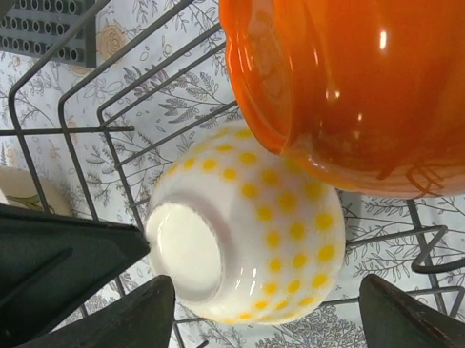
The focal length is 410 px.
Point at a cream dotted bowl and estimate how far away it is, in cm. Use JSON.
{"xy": [243, 232], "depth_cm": 17.8}
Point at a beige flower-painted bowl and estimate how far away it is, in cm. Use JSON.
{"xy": [5, 183], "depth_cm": 32.2}
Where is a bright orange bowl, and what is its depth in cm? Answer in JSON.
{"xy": [400, 92], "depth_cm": 9.7}
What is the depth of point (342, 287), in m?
0.247
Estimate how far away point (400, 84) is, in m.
0.096
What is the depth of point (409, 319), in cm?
9.8
